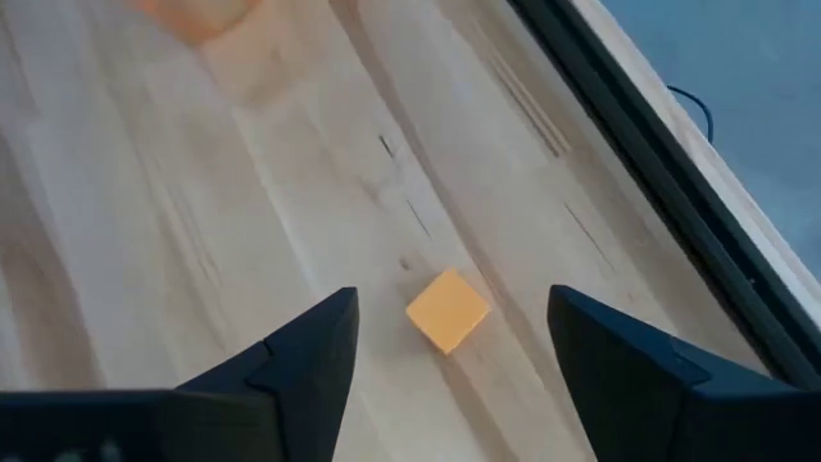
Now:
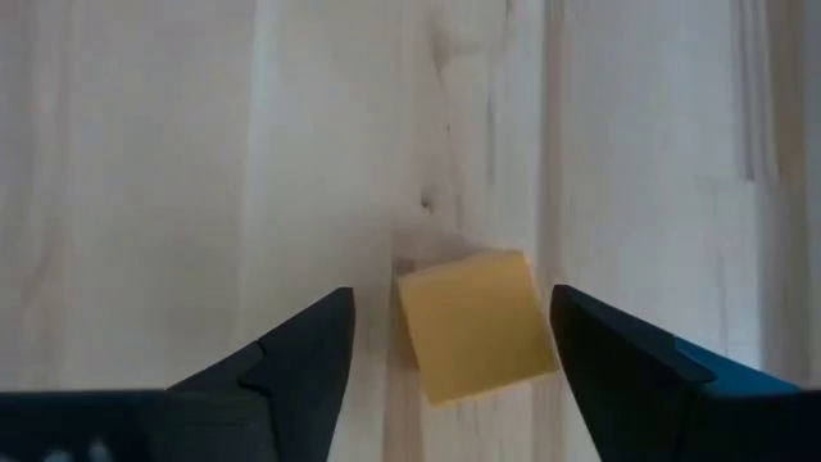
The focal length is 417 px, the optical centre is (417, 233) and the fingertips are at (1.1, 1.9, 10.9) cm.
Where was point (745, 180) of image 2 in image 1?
[555, 157]
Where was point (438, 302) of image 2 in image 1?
[430, 311]
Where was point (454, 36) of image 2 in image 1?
[373, 180]
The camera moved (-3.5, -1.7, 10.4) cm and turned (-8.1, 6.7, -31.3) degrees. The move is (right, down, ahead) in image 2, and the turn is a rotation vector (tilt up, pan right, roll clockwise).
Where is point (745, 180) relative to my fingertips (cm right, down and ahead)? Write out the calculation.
Same point in image 1: (555, 157)
Lens distortion: small
With the camera's turn undone = (555, 157) rotated by (8.1, -6.7, 31.3) degrees = (542, 171)
Parallax in x = 542 - 745 = -203 px
Pixels from centre = 542 - 417 = 125 px
Depth = (focal length * move right - pixels from centre * move ahead) / parallax = (417 * (-3.5) - 125 * 10.4) / (-203) = (-1459.5 - 1300) / (-203) = -2759.5 / (-203) = 13.6 cm
Right of the camera = (x - centre x) * depth / focal length = (745 - 417) * 13.6 / 417 = 10.7 cm
Down from the camera = (y - centre y) * depth / focal length = (180 - 233) * 13.6 / 417 = -1.7 cm
From the fingertips = (right, down, depth) - fingertips = (10.7, -1.7, 13.6) - (1.1, 1.9, 10.9) = (9.6, -3.6, 2.7) cm
Between the fingers? no
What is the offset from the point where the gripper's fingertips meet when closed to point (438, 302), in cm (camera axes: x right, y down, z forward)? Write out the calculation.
Same point in image 1: (430, 311)
Lens distortion: small
With the camera's turn undone = (430, 311) rotated by (8.1, -6.7, 31.3) degrees = (357, 237)
Parallax in x = 357 - 438 = -81 px
Pixels from centre = 357 - 417 = -60 px
Depth = (focal length * move right - pixels from centre * move ahead) / parallax = (417 * (-3.5) - (-60) * 10.4) / (-81) = (-1459.5 - (-624)) / (-81) = -835.5 / (-81) = 10.3 cm
Right of the camera = (x - centre x) * depth / focal length = (438 - 417) * 10.3 / 417 = 0.5 cm
Down from the camera = (y - centre y) * depth / focal length = (302 - 233) * 10.3 / 417 = 1.7 cm
From the fingertips = (right, down, depth) - fingertips = (0.5, 1.7, 10.3) - (1.1, 1.9, 10.9) = (-0.6, -0.2, -0.6) cm
Between the fingers? yes
